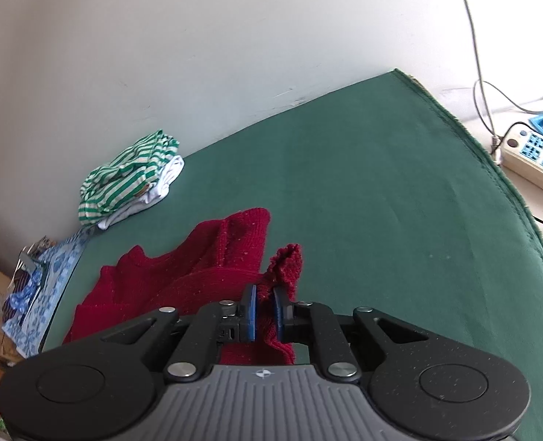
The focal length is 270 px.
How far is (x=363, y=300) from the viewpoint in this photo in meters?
0.20

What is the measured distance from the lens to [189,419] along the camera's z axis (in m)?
0.04

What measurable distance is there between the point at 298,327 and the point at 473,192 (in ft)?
0.70

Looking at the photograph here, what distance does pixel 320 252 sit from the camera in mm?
244

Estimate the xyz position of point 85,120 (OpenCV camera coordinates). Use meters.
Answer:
(-0.428, -0.232, 0.499)

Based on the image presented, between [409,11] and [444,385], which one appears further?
[409,11]

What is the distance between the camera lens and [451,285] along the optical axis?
166 millimetres

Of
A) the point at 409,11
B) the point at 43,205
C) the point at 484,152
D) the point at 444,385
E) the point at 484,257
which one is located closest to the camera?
the point at 444,385

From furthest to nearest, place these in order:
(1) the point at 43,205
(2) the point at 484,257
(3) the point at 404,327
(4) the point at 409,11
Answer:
(1) the point at 43,205
(4) the point at 409,11
(2) the point at 484,257
(3) the point at 404,327

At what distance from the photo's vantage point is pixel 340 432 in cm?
3.7

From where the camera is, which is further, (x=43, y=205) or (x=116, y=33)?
(x=43, y=205)

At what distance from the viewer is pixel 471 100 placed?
404mm

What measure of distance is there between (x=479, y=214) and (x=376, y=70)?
34.3 centimetres

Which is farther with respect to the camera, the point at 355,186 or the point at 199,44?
the point at 199,44

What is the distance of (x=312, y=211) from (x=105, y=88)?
496mm

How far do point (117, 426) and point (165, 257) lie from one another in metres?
0.33

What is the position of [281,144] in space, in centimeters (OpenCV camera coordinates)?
(1.5, -11.2, 39.8)

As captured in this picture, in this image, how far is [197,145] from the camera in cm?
55.2

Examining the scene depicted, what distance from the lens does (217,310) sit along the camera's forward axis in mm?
87

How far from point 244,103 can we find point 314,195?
0.28m

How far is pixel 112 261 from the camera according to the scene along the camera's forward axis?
16.77 inches

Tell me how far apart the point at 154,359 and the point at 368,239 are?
20.1 cm

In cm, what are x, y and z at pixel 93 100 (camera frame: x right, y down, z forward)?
(-38.6, -26.3, 46.3)
